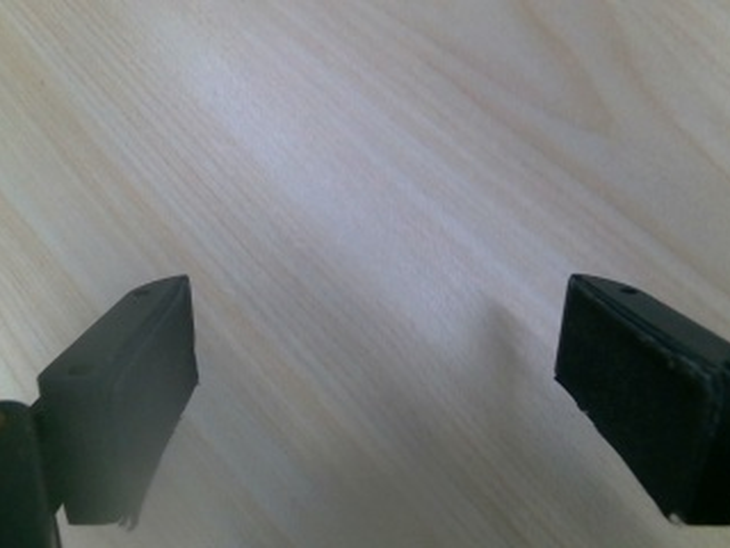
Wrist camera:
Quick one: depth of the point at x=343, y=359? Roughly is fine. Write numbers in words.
Five inches.

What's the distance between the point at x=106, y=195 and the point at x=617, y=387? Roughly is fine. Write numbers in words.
Five inches.

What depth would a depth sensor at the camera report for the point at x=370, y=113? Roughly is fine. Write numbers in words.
Five inches.

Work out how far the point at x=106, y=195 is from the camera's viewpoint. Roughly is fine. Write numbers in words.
Five inches.

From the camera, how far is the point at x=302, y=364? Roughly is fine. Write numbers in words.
Five inches.

